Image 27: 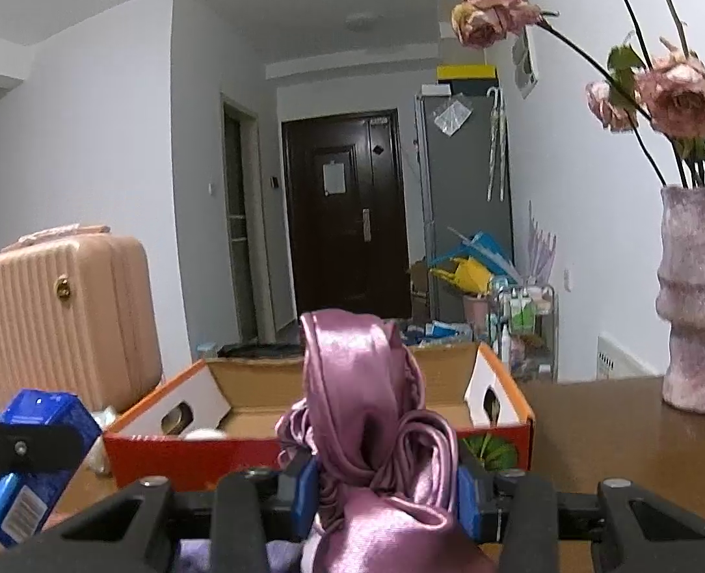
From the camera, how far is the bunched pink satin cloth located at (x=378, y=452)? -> I'd say 116 millimetres.
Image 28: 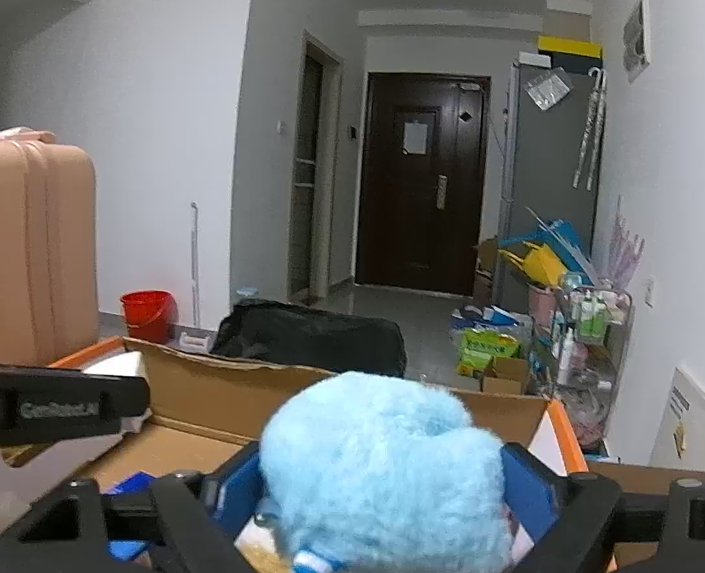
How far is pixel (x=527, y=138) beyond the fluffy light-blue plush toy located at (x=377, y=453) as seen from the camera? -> 2424 millimetres, approximately.
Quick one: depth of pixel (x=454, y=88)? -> Its depth is about 4250 millimetres.
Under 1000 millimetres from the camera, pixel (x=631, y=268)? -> No
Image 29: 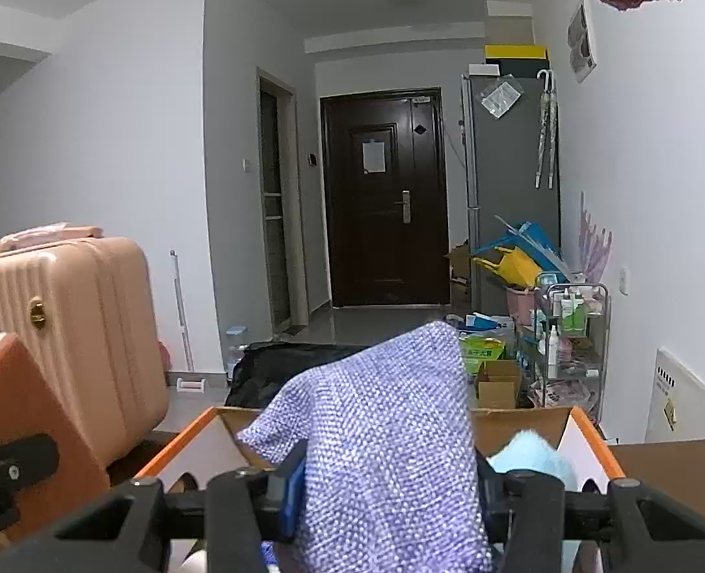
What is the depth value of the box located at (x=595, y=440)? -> It's roughly 306 millimetres from the lens.
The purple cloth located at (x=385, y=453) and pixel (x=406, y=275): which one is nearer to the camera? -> The purple cloth located at (x=385, y=453) is in front.
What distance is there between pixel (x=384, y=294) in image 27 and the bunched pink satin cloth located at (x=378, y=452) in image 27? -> About 4791 millimetres, straight-line.
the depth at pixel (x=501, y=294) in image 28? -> Its depth is about 2742 millimetres.
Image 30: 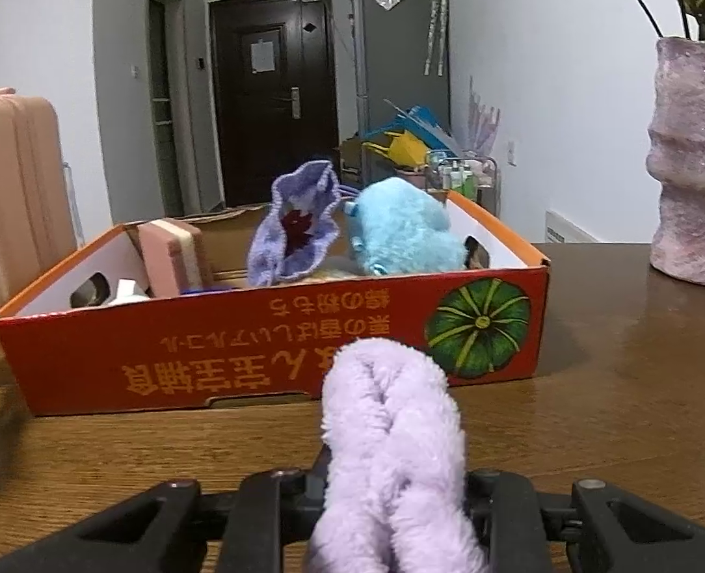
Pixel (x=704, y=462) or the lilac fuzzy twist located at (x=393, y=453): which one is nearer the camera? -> The lilac fuzzy twist located at (x=393, y=453) is in front.
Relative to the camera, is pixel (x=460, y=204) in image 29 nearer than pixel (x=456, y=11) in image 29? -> No
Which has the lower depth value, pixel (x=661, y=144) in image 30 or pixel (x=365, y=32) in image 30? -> Going with pixel (x=661, y=144) in image 30.
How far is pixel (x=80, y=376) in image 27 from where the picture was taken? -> Approximately 512 millimetres.
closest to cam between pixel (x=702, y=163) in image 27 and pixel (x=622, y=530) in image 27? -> Pixel (x=622, y=530) in image 27 is nearer the lens.
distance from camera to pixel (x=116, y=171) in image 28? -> That's 2833 millimetres.
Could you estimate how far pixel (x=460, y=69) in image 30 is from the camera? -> Depth: 2379 millimetres.
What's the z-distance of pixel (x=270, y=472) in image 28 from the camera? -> It's 117 millimetres away.
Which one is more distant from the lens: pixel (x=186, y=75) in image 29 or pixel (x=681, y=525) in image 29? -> I'd go with pixel (x=186, y=75) in image 29.
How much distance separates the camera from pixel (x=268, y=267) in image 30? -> Somewhere near 288 millimetres.
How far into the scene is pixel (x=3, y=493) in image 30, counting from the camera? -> About 192 millimetres from the camera.
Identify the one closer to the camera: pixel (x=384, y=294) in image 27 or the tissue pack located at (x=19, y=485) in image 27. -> It's the tissue pack located at (x=19, y=485) in image 27.
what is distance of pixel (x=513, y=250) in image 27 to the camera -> The depth is 2929 millimetres.
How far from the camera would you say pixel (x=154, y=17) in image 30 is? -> Approximately 3174 millimetres.
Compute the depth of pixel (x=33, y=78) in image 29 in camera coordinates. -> Its depth is about 2801 millimetres.
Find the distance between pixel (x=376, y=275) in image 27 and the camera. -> It's roughly 4879 millimetres from the lens.
